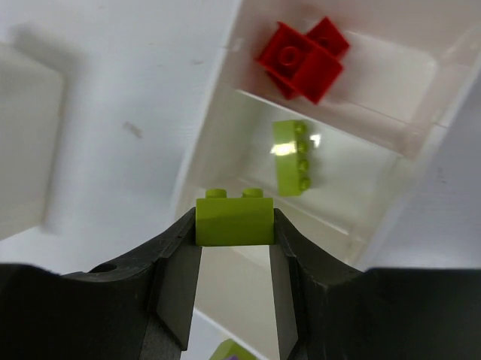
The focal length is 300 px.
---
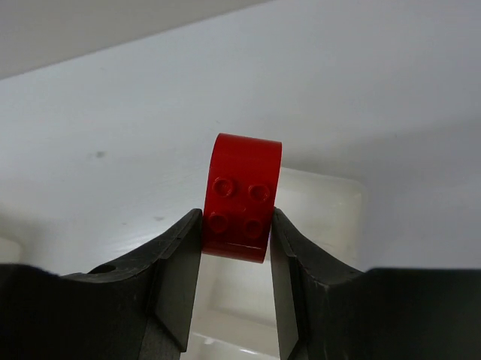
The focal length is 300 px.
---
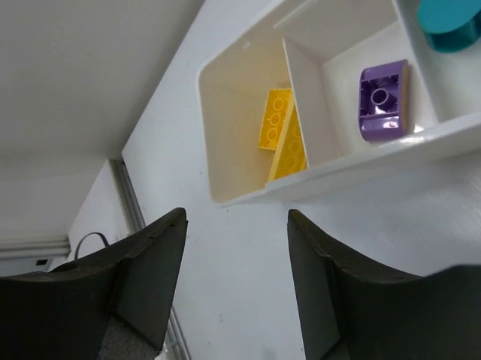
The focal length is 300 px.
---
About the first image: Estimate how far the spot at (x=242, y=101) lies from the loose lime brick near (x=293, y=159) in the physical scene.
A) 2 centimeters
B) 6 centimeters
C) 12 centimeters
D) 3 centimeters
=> B) 6 centimeters
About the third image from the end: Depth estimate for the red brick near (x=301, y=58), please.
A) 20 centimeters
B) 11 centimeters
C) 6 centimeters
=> A) 20 centimeters
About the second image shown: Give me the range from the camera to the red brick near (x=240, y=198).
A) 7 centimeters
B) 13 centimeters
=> B) 13 centimeters
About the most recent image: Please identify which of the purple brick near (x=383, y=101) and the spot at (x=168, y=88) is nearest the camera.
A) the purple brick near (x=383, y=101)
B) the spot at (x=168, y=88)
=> A) the purple brick near (x=383, y=101)
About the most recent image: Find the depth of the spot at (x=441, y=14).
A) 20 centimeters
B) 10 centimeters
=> A) 20 centimeters
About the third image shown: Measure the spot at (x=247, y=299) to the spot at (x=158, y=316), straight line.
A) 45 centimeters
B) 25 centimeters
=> B) 25 centimeters
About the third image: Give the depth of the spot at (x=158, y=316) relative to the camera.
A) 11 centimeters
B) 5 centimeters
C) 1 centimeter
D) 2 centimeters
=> A) 11 centimeters
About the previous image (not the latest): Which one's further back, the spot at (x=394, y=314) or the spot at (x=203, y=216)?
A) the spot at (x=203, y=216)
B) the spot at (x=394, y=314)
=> A) the spot at (x=203, y=216)
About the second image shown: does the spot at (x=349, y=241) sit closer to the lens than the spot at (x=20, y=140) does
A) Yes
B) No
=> A) Yes
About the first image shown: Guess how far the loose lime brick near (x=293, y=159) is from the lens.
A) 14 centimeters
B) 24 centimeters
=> B) 24 centimeters
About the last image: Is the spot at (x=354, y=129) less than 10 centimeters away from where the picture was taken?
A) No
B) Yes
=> A) No
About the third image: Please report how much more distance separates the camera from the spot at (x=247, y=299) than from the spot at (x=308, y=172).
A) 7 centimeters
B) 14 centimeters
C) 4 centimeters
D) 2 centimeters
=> B) 14 centimeters
